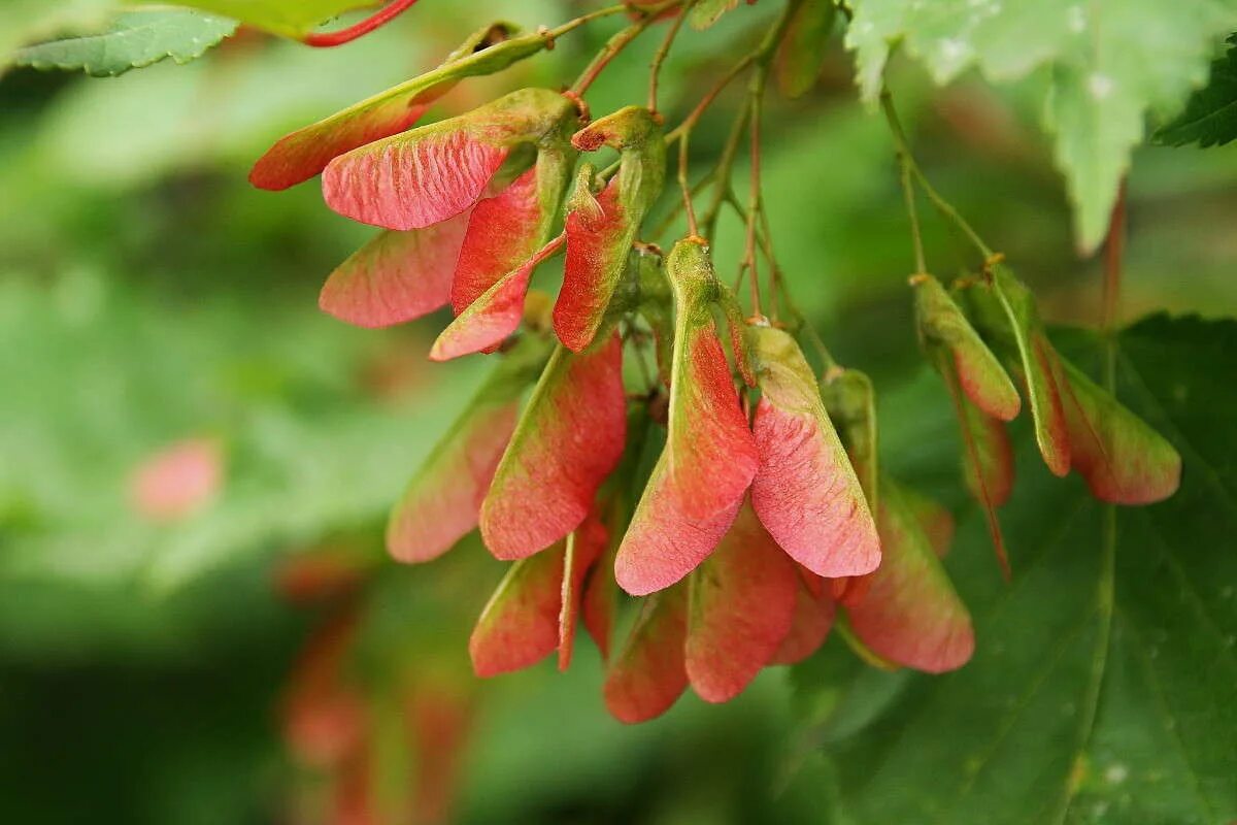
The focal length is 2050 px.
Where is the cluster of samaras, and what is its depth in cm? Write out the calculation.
Pixel: (726, 421)
Edge pixels: (266, 161), (971, 636)
Span in pixels = √((971 - 266)² + (636 - 161)²) = 850 px
Physical span ≈ 6.2 cm
Distance = focal length · physical span / span in pixels = 2050 · 6.2 / 850 = 15.0 cm
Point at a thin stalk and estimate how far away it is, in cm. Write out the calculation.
Pixel: (924, 180)
Edge pixels: (880, 92), (984, 259)
Span in pixels = √((984 - 880)² + (259 - 92)²) = 197 px
Physical span ≈ 1.5 cm
Distance = focal length · physical span / span in pixels = 2050 · 1.5 / 197 = 15.6 cm
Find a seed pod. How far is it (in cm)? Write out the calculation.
Pixel: (692, 442)
Edge pixels: (674, 582), (701, 245)
Span in pixels = √((701 - 674)² + (582 - 245)²) = 338 px
Physical span ≈ 2.3 cm
Distance = focal length · physical span / span in pixels = 2050 · 2.3 / 338 = 13.9 cm
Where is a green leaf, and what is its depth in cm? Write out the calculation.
Pixel: (132, 42)
Edge pixels: (17, 62), (234, 25)
Span in pixels = √((234 - 17)² + (62 - 25)²) = 220 px
Physical span ≈ 1.7 cm
Distance = focal length · physical span / span in pixels = 2050 · 1.7 / 220 = 15.8 cm
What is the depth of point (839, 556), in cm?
13.9
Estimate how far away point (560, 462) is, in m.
0.147
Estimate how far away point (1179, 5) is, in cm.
12.9
